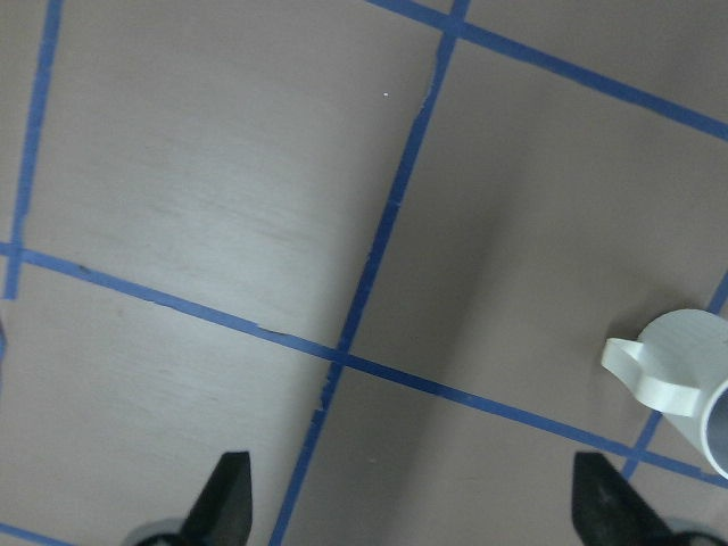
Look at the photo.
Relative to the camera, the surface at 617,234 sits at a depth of 364mm.
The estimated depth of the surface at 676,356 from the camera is 332mm.
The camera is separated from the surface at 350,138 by 349mm.
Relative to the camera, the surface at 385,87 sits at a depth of 341mm.
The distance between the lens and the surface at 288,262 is 372mm.
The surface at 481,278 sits 373mm from the camera.
